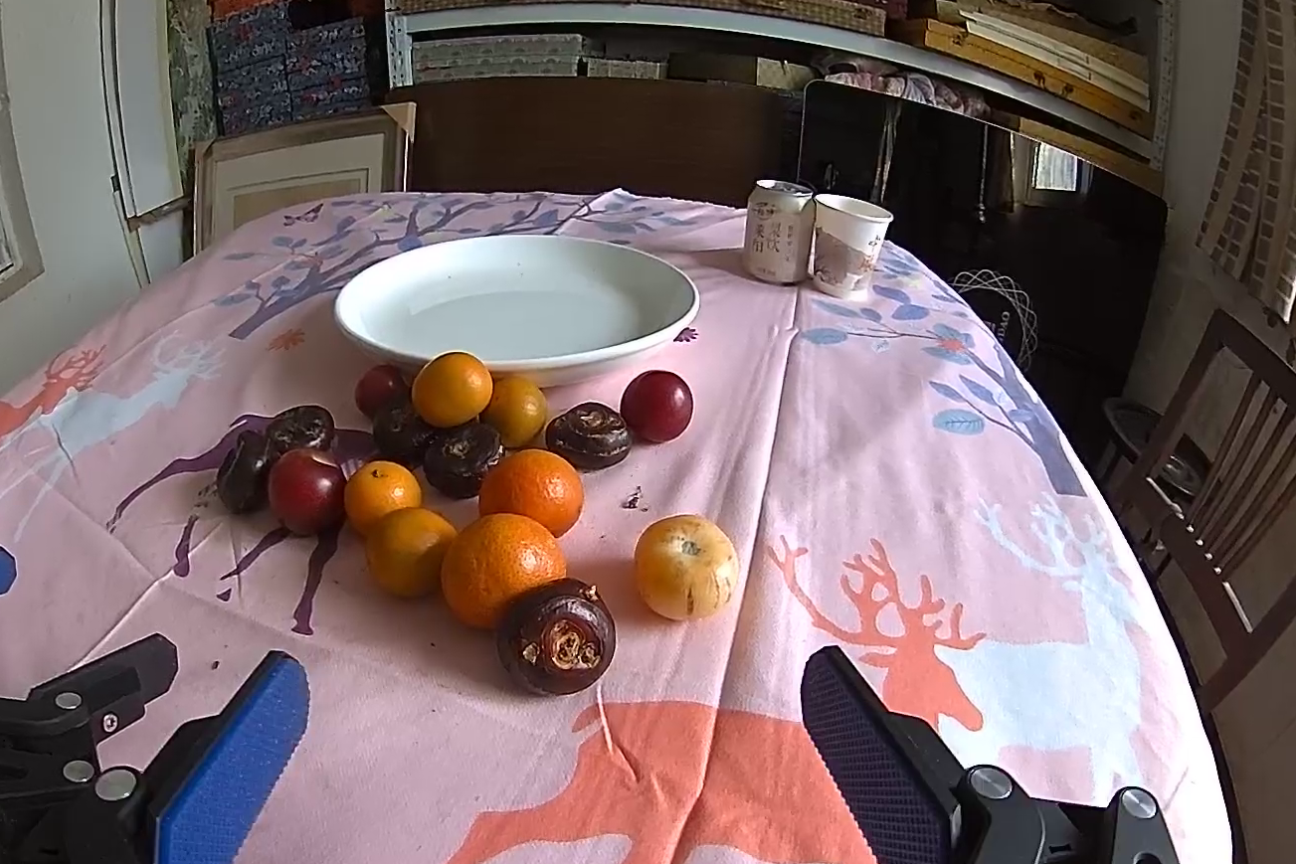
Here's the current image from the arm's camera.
**Pushing the orange fruit at (501,557) away from the paper cup: right or left, camera view? Answer in JSON.**
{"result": "left"}

**Is the x-value of the orange fruit at (501,557) larger than that of the paper cup in the image? Answer in JSON.**
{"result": "no"}

